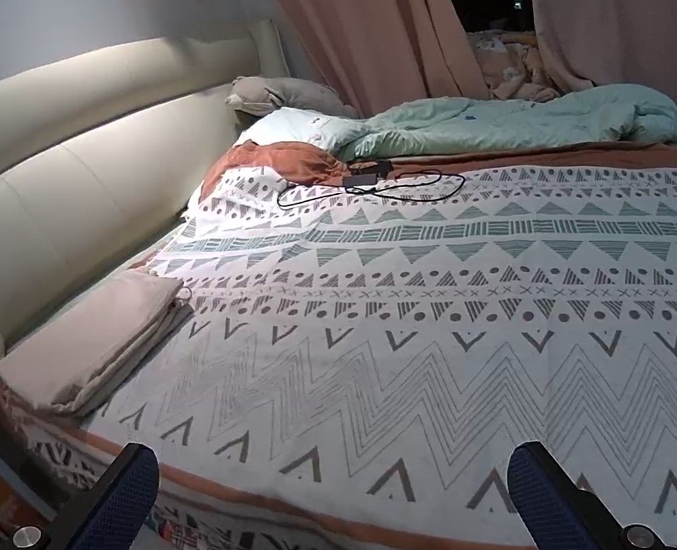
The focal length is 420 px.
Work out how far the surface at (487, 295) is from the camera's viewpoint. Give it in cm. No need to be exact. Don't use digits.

Fifty-one centimetres.

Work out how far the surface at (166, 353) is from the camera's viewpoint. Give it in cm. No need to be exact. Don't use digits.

Fifty-seven centimetres.

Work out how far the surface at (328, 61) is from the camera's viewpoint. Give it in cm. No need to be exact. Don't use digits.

One hundred seventy-seven centimetres.

